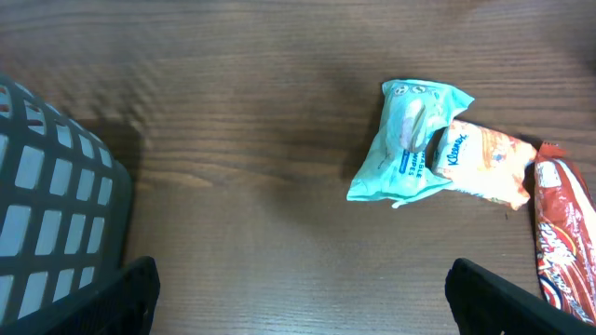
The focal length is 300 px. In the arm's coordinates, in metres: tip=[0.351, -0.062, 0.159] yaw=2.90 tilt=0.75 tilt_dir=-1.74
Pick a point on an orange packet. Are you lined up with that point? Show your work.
Orange packet: at (484, 163)
Spot straight below the gripper: (313, 265)
Offset right in the image ≈ 0.135 m
Offset up in the image ≈ 0.076 m
Image right, in the arm's axes = (cos(yaw), sin(yaw)) = (cos(2.90), sin(2.90)) = (-0.971, 0.239)
Image up, in the arm's axes = (-sin(yaw), cos(yaw)) = (-0.239, -0.971)
Move = offset right * image right + offset up * image up = 0.135 * (-0.971, 0.239) + 0.076 * (-0.239, -0.971) = (-0.149, -0.042) m
Goal = tip + move = (0.351, -0.062) + (-0.149, -0.042) = (0.202, -0.104) m
Distance to move = sqrt((-0.149)^2 + (-0.042)^2) = 0.155 m
Lined up (within 0.02 m)? 0.155 >= 0.02, so no
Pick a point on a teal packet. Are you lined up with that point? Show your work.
Teal packet: at (405, 144)
Spot straight below the gripper: (313, 265)
Offset right in the image ≈ 0.073 m
Offset up in the image ≈ 0.090 m
Image right, in the arm's axes = (cos(yaw), sin(yaw)) = (cos(2.90), sin(2.90)) = (-0.971, 0.239)
Image up, in the arm's axes = (-sin(yaw), cos(yaw)) = (-0.239, -0.971)
Move = offset right * image right + offset up * image up = 0.073 * (-0.971, 0.239) + 0.090 * (-0.239, -0.971) = (-0.092, -0.070) m
Goal = tip + move = (0.351, -0.062) + (-0.092, -0.070) = (0.259, -0.132) m
Distance to move = sqrt((-0.092)^2 + (-0.070)^2) = 0.116 m
Lined up (within 0.02 m)? 0.116 >= 0.02, so no
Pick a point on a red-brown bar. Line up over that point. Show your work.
Red-brown bar: at (563, 243)
Spot straight below the gripper: (313, 265)
Offset right in the image ≈ 0.196 m
Offset up in the image ≈ 0.017 m
Image right, in the arm's axes = (cos(yaw), sin(yaw)) = (cos(2.90), sin(2.90)) = (-0.971, 0.239)
Image up, in the arm's axes = (-sin(yaw), cos(yaw)) = (-0.239, -0.971)
Move = offset right * image right + offset up * image up = 0.196 * (-0.971, 0.239) + 0.017 * (-0.239, -0.971) = (-0.194, 0.030) m
Goal = tip + move = (0.351, -0.062) + (-0.194, 0.030) = (0.157, -0.032) m
Distance to move = sqrt((-0.194)^2 + 0.030^2) = 0.196 m
Lined up already (within 0.02 m)? 0.196 >= 0.02, so no
